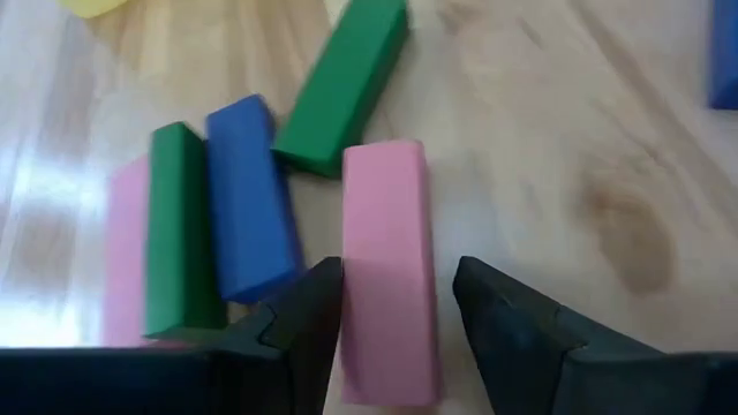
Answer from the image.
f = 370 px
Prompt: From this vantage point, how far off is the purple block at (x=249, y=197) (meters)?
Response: 0.118

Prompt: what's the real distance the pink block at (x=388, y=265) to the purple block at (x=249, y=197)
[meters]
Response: 0.050

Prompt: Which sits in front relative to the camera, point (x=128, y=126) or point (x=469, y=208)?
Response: point (x=469, y=208)

